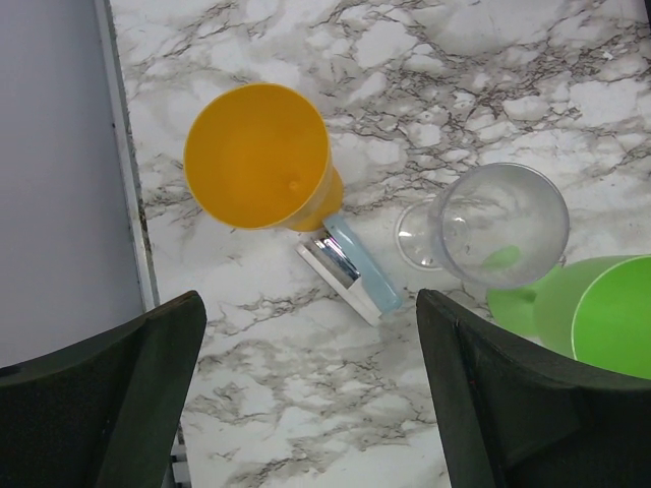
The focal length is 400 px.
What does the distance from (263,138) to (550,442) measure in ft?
0.814

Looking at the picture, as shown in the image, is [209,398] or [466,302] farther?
[209,398]

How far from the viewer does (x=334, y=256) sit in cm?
36.2

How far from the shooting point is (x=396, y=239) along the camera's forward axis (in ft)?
1.241

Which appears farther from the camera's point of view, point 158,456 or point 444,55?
point 444,55

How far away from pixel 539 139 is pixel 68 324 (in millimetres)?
450

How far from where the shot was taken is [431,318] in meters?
0.130

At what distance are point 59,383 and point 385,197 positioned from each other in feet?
1.097

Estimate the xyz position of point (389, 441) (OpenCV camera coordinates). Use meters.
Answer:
(0.058, 0.185, 0.382)

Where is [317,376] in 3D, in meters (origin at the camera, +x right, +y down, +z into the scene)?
(-0.011, 0.124, 0.389)

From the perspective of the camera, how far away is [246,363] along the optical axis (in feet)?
1.302

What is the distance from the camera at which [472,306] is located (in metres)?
0.372

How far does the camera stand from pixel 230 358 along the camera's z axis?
39.9 cm

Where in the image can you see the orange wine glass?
[256, 155]

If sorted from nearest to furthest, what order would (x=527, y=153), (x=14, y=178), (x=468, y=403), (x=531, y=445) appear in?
(x=531, y=445), (x=468, y=403), (x=14, y=178), (x=527, y=153)

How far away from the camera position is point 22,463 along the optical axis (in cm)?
6.3

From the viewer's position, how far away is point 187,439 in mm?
405

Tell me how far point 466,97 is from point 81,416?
15.13 inches
